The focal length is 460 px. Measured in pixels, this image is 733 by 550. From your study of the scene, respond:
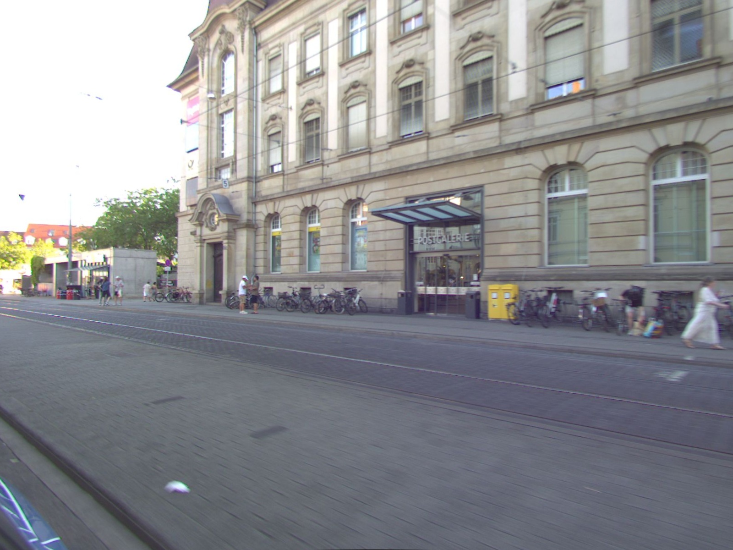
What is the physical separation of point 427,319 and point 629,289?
280 inches

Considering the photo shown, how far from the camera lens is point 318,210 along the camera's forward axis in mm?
25155

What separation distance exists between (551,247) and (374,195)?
8.46 m

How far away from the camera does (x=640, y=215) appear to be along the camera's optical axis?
14119 millimetres

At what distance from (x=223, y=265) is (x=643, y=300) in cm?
2493

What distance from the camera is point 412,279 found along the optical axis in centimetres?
2042

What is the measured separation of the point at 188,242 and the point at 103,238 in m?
26.8

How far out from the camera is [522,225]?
16.7 m

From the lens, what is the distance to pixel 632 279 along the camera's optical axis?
46.0 ft

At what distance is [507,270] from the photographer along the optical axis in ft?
56.1

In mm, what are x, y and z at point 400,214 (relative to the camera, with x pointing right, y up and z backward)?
(1347, 2376, -18374)

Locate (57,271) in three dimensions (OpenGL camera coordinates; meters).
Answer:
(-37.10, 0.46, -55.68)

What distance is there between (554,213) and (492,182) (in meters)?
2.56

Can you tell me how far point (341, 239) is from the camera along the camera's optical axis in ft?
75.9

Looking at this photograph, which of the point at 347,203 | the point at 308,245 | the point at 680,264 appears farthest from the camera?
the point at 308,245

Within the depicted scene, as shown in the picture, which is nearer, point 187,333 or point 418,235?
point 187,333

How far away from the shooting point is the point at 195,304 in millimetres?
30525

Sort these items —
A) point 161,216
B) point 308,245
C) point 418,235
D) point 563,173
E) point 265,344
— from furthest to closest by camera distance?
point 161,216
point 308,245
point 418,235
point 563,173
point 265,344

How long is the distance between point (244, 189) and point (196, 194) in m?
5.90

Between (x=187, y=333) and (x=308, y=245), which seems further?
(x=308, y=245)

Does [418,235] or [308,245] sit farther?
[308,245]

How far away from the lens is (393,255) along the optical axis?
20.8 m

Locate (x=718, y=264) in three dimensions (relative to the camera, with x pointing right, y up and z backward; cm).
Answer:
(999, 30, -1278)
